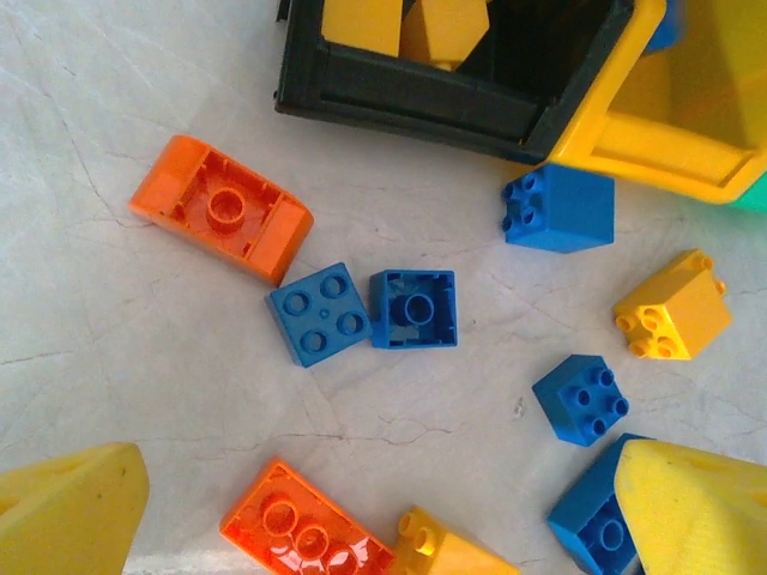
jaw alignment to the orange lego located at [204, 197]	Left 0.063 m; up 0.028 m
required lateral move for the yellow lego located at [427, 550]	Right
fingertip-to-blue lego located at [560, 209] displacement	Right 0.081 m; up 0.013 m; forward 0.135 m
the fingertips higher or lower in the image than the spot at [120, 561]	Higher
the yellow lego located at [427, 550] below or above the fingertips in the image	Below
